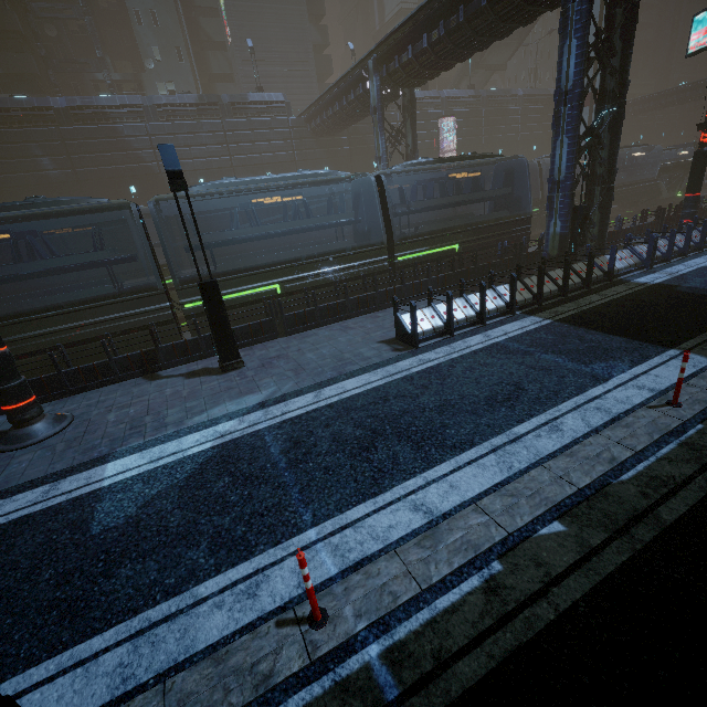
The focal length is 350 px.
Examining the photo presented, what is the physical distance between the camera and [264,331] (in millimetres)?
11656

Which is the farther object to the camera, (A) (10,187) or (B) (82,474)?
(A) (10,187)

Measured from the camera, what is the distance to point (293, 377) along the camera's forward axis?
8938mm

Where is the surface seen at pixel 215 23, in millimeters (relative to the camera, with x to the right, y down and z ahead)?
(-15356, -36817, 39469)

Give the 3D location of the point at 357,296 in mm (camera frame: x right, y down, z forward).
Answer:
(139, -2047, 12719)

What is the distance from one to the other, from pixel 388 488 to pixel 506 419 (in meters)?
2.57

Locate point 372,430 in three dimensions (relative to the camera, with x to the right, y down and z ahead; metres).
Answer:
(0.35, 1.39, 6.42)

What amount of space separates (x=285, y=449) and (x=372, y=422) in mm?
1660

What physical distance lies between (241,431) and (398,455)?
320 centimetres

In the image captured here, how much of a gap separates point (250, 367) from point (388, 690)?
8.01m

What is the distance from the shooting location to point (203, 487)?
5.62m

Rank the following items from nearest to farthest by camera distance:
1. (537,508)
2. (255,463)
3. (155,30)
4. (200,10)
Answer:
(537,508) < (255,463) < (155,30) < (200,10)

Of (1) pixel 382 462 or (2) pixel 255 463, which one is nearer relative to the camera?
(1) pixel 382 462

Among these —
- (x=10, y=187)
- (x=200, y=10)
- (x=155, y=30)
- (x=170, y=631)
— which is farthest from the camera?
(x=200, y=10)

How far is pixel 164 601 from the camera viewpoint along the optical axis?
13.1 feet

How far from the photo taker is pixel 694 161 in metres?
16.6

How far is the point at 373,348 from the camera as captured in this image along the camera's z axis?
996 cm

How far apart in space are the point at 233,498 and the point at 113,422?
15.1 feet

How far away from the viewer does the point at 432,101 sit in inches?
1534

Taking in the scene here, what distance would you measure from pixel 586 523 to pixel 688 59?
113561mm

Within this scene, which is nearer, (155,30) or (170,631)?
(170,631)

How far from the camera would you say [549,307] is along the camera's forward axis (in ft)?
36.4

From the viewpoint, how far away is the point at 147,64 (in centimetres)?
3678
